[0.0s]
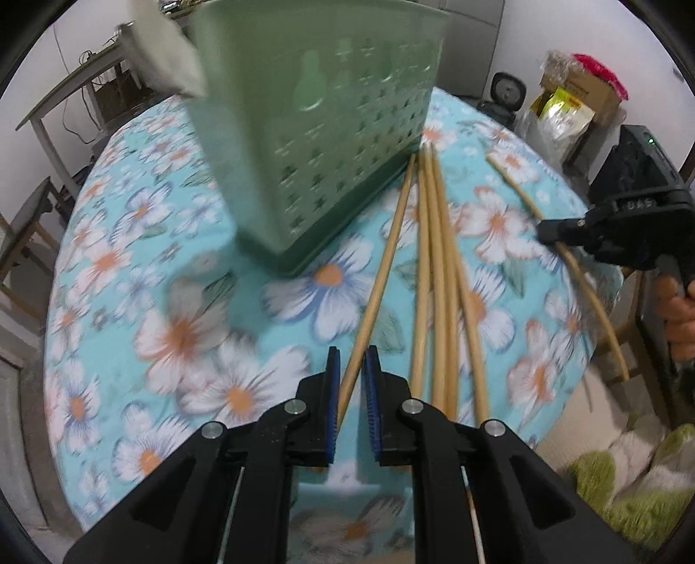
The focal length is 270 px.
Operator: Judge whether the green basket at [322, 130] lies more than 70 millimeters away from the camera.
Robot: yep
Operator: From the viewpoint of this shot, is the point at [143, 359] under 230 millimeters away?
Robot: yep
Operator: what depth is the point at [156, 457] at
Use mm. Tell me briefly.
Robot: About 94 millimeters from the camera.
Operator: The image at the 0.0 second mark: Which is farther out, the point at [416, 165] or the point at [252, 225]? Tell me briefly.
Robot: the point at [416, 165]
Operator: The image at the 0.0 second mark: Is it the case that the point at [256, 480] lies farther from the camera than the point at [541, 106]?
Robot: nope
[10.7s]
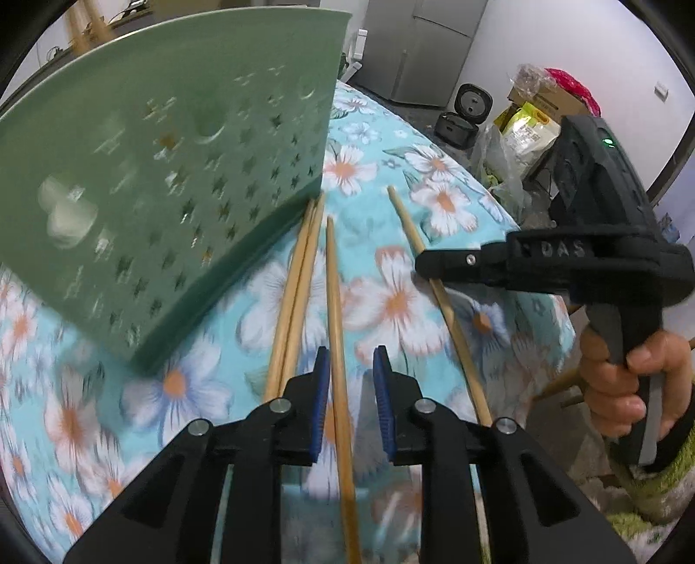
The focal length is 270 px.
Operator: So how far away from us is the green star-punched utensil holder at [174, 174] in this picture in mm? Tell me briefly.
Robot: Maybe 77 millimeters.
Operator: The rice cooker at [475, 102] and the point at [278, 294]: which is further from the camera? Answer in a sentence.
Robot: The farther one is the rice cooker at [475, 102].
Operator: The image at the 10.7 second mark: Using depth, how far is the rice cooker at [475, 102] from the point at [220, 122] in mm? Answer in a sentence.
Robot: I'd say 1840 millimeters.
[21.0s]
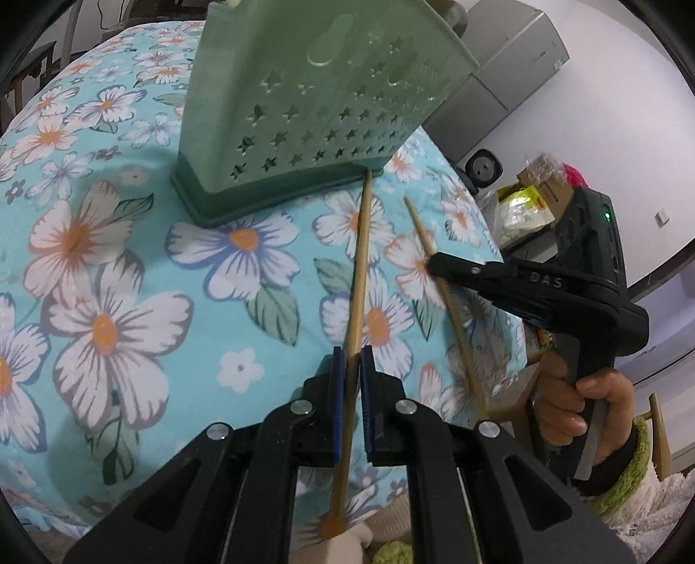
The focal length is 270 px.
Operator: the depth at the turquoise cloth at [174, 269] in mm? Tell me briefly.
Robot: 100 millimeters.
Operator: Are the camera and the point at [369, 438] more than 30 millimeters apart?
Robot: yep
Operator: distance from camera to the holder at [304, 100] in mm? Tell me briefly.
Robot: Roughly 93 millimeters.
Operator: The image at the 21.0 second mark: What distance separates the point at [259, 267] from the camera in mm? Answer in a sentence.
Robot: I'd estimate 124 millimeters.
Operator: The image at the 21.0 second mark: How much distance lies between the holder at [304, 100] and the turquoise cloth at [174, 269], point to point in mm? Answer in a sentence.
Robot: It comes to 94 millimeters.
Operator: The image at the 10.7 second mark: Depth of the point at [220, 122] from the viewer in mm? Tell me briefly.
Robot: 80 millimeters.
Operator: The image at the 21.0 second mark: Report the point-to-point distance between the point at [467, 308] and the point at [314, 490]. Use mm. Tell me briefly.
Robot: Approximately 178 millimeters.
